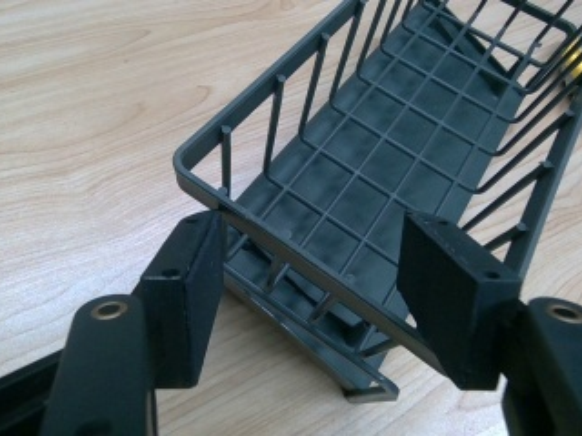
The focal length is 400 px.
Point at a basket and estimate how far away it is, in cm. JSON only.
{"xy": [377, 157], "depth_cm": 18.8}
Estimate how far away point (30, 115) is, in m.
0.228
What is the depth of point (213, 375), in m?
0.179
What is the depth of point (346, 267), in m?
0.160
